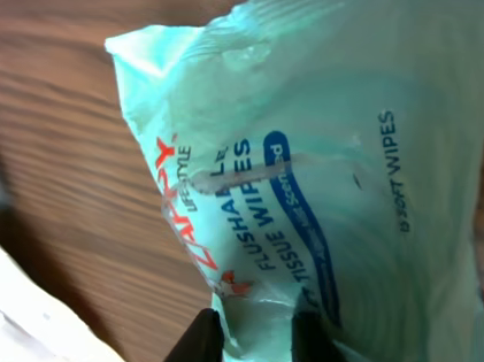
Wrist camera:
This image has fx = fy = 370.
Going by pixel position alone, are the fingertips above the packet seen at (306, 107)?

no

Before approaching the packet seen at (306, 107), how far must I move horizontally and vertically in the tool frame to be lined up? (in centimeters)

right by 0.8 centimeters, up by 5.5 centimeters

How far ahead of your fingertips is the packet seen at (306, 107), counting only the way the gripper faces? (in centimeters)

approximately 0.8 centimeters

